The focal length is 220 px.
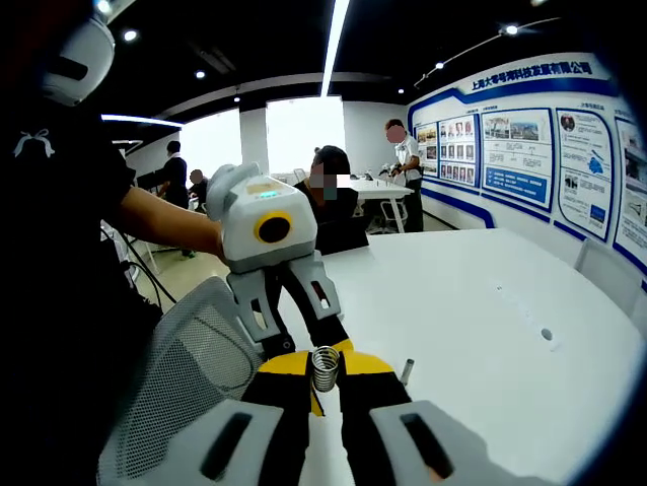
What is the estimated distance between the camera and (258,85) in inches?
123.97

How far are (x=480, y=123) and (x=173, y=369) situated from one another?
11.241 ft

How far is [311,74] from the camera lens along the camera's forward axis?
300.2 cm

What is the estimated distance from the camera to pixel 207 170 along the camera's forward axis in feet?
14.75

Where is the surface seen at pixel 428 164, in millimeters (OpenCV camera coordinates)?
(2078, -1576, 3699)

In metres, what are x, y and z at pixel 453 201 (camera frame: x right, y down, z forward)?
(2.155, -0.710, 3.035)

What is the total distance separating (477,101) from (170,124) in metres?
6.19

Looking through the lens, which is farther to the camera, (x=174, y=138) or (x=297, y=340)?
(x=174, y=138)

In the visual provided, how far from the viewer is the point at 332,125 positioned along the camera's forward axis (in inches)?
167.92

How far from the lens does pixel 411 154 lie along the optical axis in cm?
238.6

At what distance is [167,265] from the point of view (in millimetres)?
2625

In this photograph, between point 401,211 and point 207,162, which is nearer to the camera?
point 401,211

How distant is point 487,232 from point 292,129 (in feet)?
14.77

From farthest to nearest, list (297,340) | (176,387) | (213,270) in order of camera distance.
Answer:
(213,270) > (297,340) > (176,387)

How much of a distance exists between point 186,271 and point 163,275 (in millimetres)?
381

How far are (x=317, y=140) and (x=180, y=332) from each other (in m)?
4.79

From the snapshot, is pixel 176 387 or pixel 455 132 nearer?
pixel 176 387

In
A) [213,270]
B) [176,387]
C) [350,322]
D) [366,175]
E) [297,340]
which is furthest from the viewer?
[366,175]

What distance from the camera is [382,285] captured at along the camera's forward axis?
53.3 cm

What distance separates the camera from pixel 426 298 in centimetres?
45.7

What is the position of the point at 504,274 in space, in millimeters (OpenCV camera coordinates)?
(577, 94, 496)

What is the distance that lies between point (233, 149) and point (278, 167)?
1208 mm

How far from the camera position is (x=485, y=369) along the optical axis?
23.8 centimetres
